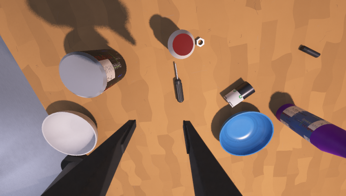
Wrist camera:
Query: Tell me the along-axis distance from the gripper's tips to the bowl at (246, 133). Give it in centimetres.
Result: 21.0 centimetres
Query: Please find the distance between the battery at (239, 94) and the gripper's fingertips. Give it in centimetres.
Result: 24.4 centimetres
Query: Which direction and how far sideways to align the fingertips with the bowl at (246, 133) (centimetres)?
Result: right by 22.1 centimetres
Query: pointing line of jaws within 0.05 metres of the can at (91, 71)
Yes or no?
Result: no
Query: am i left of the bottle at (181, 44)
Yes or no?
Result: yes
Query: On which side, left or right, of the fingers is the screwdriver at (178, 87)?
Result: right
